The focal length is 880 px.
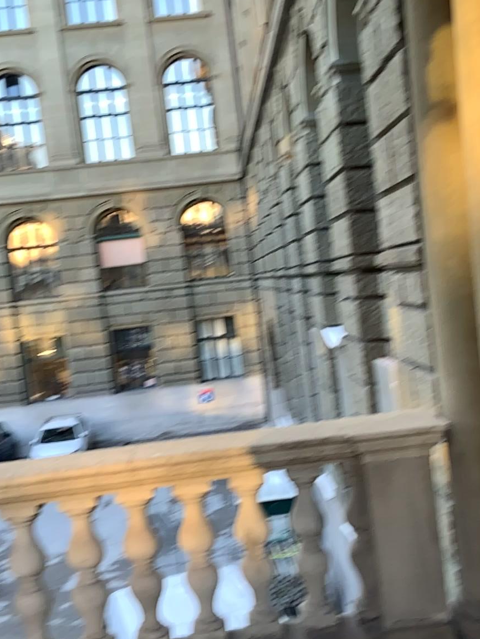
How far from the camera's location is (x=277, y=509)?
355 cm

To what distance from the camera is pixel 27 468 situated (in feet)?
11.5

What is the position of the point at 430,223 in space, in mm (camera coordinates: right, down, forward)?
(765, -385, 3497)

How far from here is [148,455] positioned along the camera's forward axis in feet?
11.5

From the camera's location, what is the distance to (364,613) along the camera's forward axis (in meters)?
3.53

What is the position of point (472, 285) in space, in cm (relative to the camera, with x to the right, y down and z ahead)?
(82, -12, 308)

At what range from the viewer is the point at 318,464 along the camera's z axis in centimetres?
350

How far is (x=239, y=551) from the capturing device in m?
3.54

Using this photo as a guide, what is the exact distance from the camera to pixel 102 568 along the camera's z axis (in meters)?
3.55

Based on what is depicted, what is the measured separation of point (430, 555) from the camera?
11.6 feet

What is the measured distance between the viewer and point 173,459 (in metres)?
3.47
